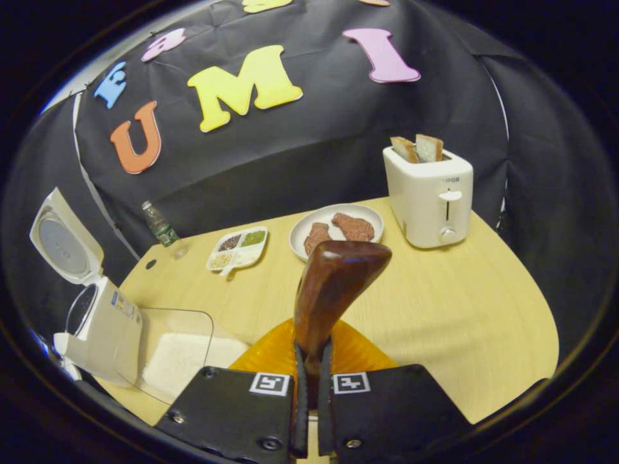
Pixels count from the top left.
Question: How much extra depth does the surface at (x=356, y=131) have over the surface at (x=356, y=320) (centimetres)? Reply in plain English.
Answer: My estimate is 26.9cm.

Question: Compute the depth of the surface at (x=425, y=307) in camera coordinates. Give it in centimetres. Reply in plain English.
Answer: 23.6cm, roughly.

Question: Depth of the surface at (x=432, y=294) from the viewer (centimetres)? Reply in plain English.
Answer: Roughly 24.8cm from the viewpoint.

Question: I need the actual distance from the surface at (x=432, y=294) to the surface at (x=273, y=381), not the on-screen one. Give it in centimetres. Reply in plain English.
Answer: 27.3cm

Question: What's the spatial distance between the surface at (x=356, y=131) and the surface at (x=356, y=320) (centimetres)? Reply in plain English.
Answer: Best guess: 55.2cm.

Question: Please tell me the depth of the surface at (x=483, y=244) as seen from the camera. Give it in centimetres. Reply in plain English.
Answer: Around 28.0cm.

Question: How much is the distance from the surface at (x=425, y=307) to the surface at (x=308, y=136) (centimetres)? Reply in plain English.
Answer: It comes to 56.0cm.

Question: depth of the surface at (x=273, y=381)
Give it in centimetres. Reply in plain English.
Answer: Somewhere near 6.1cm.

